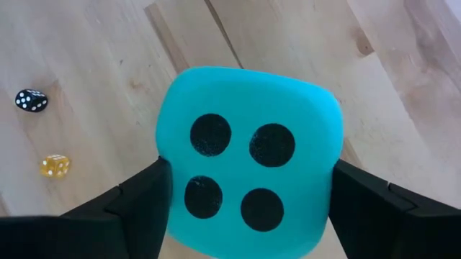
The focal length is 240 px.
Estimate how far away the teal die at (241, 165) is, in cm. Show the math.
True size ~ 6.9 cm
Endpoints: (159, 153), (331, 179)
Size in the image = sqrt((331 - 159)**2 + (179 - 153)**2) = 174 px
Distance = focal length * true size / size in the image = 240 * 6.9 / 174 = 9.5 cm
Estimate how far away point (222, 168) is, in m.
0.094
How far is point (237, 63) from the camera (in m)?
0.172
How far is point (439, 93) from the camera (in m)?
0.162
